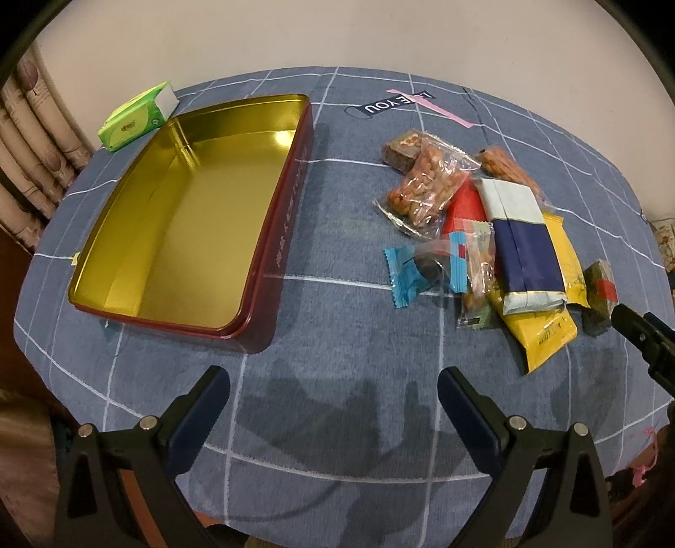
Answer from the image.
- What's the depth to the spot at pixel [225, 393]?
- Around 96 millimeters.
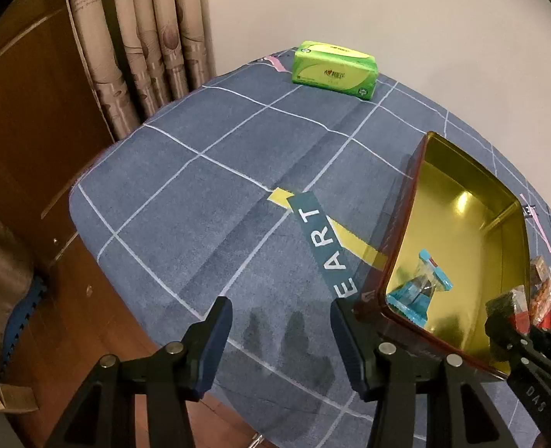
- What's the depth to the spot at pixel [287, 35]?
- Around 473 millimeters.
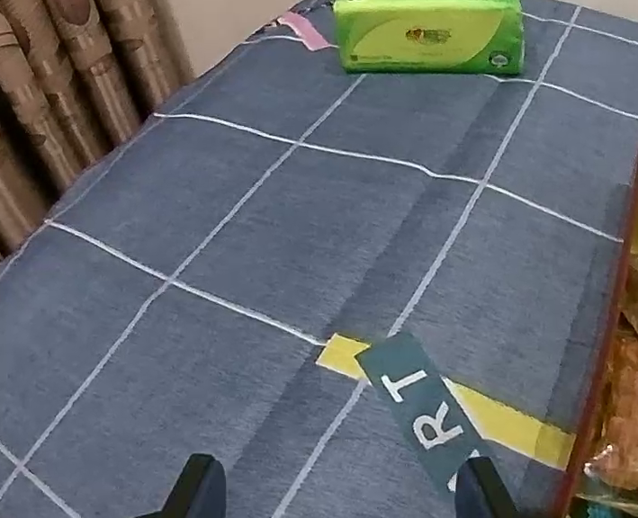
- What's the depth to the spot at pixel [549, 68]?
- Around 375 millimeters.
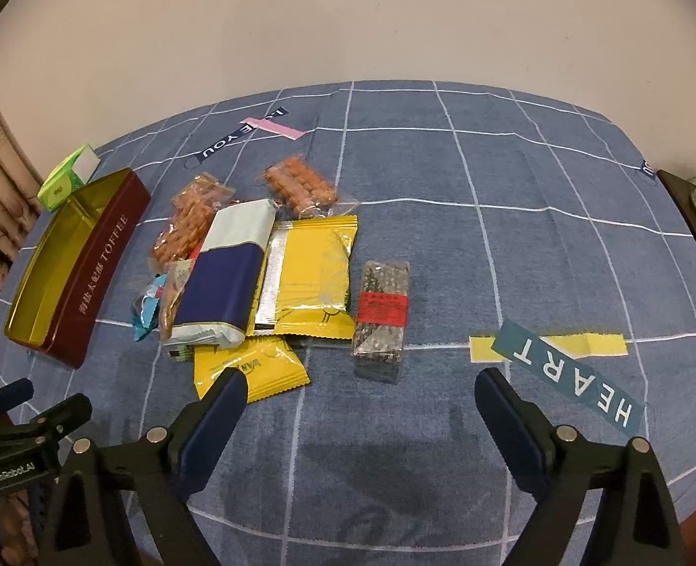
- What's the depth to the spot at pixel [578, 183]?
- Around 244 millimeters.
